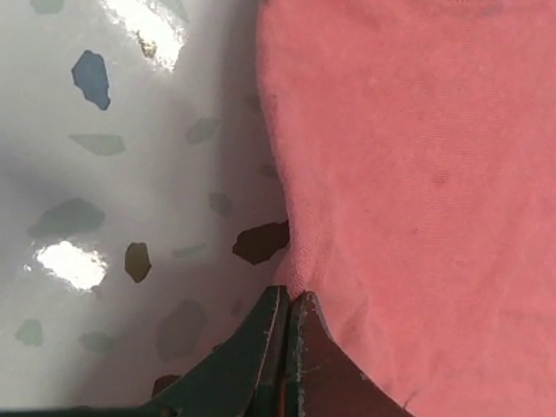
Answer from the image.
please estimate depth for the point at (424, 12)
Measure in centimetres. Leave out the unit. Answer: 19.6
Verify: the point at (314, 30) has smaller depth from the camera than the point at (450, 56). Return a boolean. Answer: True
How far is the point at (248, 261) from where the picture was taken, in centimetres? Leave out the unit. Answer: 19.9
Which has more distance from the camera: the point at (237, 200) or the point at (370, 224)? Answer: point at (370, 224)
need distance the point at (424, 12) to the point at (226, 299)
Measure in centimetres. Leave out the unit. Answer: 12.6
